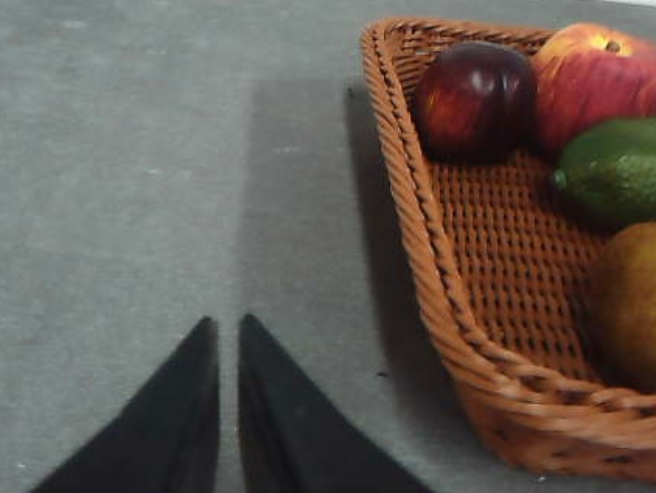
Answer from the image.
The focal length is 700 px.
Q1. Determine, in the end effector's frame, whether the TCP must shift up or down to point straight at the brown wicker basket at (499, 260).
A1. down

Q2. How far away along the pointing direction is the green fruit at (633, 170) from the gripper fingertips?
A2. 0.193 meters

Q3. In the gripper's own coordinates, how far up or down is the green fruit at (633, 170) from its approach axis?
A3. down 0.042 meters

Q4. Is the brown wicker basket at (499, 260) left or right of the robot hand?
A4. right

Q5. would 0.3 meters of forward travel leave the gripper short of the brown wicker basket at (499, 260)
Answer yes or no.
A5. no

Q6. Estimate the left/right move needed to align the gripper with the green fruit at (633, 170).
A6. right 0.180 meters

